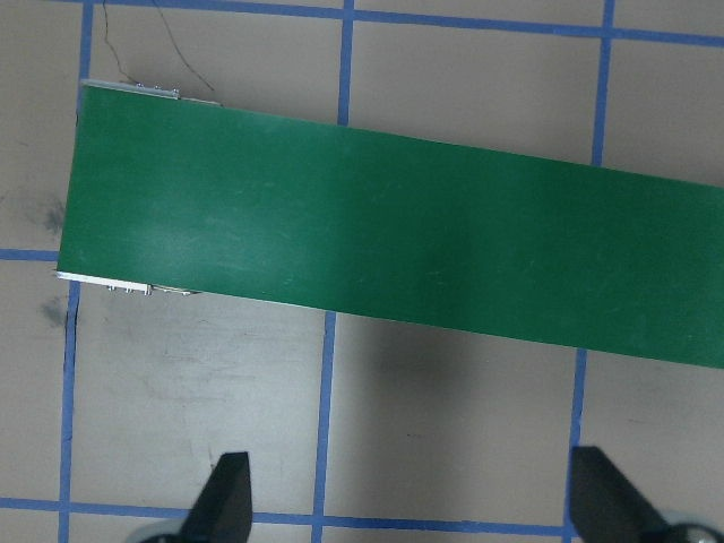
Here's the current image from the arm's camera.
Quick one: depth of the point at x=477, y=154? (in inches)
16.8 inches.

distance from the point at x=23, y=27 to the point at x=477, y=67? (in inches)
16.7 inches.

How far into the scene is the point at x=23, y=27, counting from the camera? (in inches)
19.0 inches.

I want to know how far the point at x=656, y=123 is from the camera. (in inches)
19.5 inches.

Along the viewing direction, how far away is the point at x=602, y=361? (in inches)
19.7 inches.

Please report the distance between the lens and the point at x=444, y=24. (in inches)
19.2 inches.

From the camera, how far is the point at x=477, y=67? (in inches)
19.3 inches.

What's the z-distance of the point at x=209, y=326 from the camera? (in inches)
19.3 inches.

